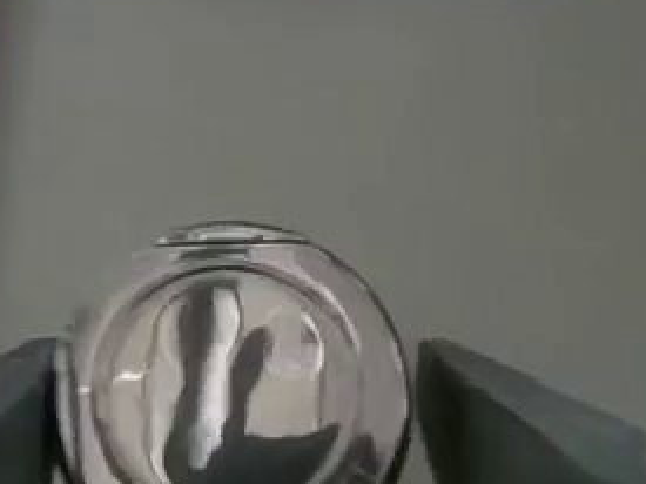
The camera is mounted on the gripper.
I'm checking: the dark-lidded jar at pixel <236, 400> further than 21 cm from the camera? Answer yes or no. No
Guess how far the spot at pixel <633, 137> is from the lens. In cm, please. Approx. 22.0 cm
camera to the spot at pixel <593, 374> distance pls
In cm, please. Approx. 19.8 cm
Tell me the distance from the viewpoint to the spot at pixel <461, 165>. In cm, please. Approx. 21.6 cm
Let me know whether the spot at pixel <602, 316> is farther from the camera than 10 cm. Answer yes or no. Yes
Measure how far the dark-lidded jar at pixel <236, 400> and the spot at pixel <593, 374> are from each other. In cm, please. Approx. 12.8 cm
